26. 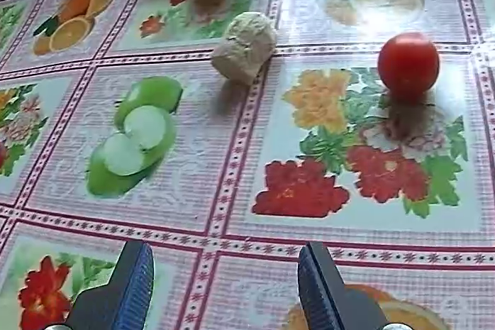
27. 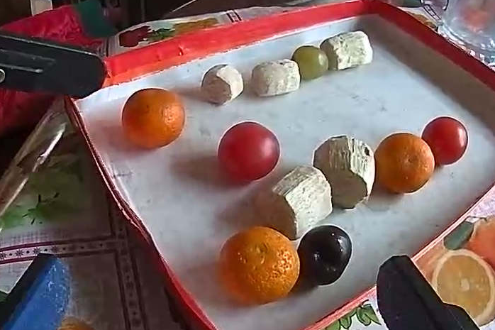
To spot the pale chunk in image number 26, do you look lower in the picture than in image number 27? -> no
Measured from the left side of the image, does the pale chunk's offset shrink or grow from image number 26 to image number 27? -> grow
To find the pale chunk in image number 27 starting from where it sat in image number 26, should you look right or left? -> right
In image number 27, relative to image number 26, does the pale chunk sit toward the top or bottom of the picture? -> bottom
